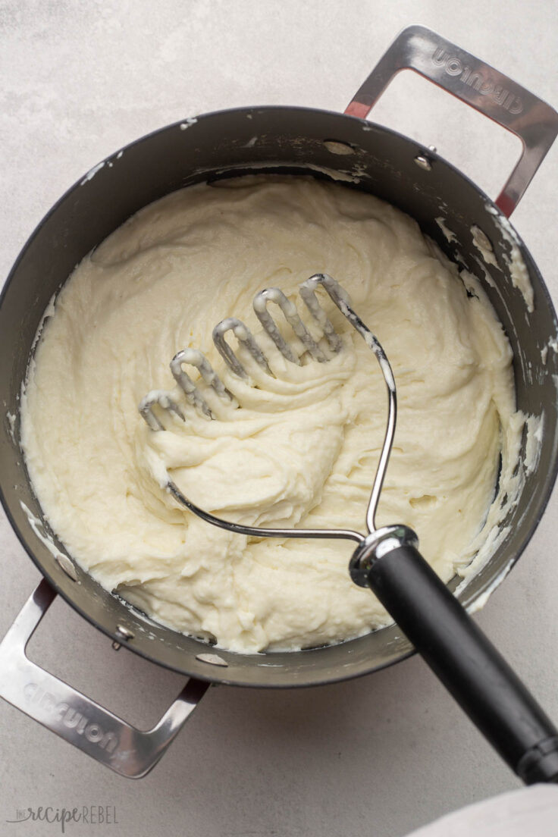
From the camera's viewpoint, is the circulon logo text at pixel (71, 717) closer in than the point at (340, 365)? yes
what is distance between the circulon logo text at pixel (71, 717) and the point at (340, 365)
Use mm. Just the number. 197
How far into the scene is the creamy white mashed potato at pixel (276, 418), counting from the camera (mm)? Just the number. 472
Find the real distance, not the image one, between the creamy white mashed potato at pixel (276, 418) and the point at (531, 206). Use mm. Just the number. 172
